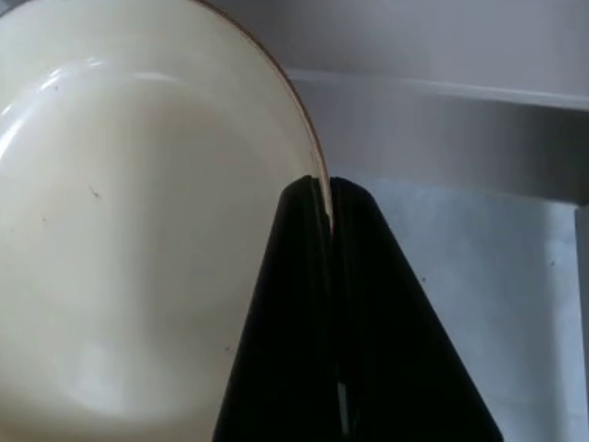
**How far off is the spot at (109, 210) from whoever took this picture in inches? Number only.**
6

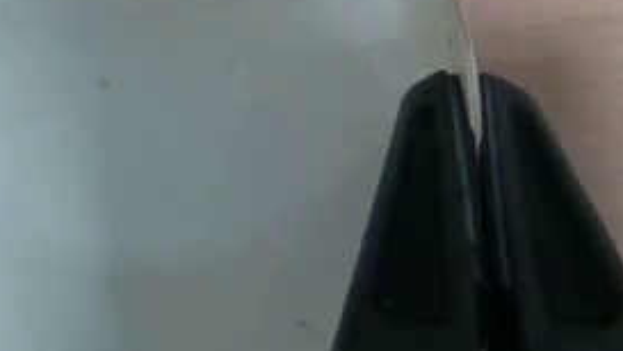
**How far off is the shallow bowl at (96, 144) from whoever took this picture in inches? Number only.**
7

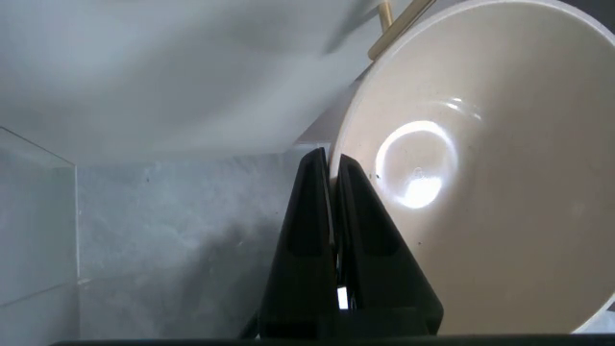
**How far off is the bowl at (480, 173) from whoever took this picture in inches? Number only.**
7

